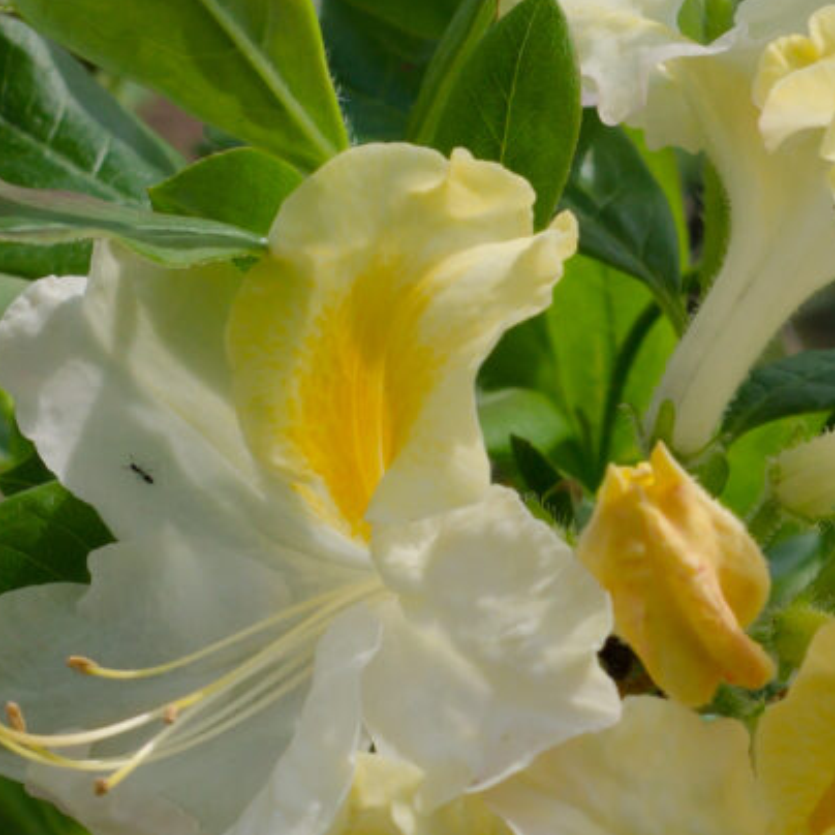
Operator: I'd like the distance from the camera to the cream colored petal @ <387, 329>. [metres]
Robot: 0.253
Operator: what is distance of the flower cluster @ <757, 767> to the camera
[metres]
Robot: 0.250
